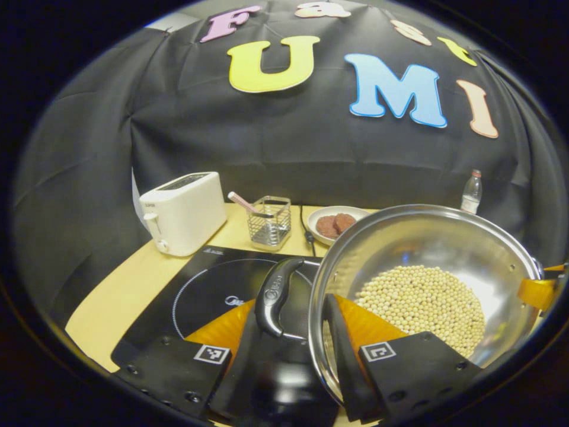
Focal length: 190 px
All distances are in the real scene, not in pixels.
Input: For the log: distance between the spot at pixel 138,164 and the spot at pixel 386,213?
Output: 978 mm
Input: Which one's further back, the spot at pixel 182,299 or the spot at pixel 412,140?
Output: the spot at pixel 412,140
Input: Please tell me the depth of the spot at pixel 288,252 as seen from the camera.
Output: 426 mm
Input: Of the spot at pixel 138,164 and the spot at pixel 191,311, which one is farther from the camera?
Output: the spot at pixel 138,164
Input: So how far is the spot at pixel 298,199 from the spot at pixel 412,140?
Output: 471 mm
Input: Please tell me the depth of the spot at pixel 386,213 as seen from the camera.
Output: 214 mm
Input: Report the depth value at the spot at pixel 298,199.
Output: 667 mm
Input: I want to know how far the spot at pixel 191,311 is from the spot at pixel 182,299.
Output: 33 mm
